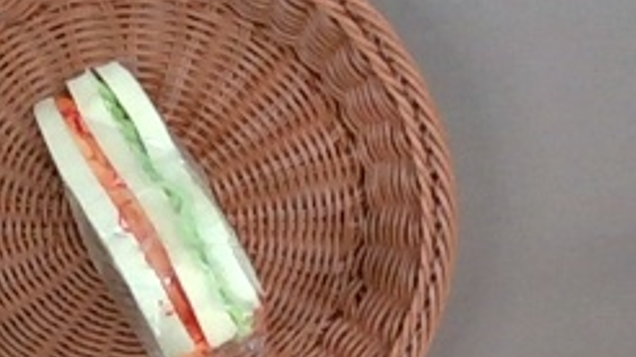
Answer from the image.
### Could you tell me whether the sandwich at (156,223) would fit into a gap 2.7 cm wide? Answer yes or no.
no

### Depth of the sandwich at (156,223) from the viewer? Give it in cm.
It's 41.6 cm away.

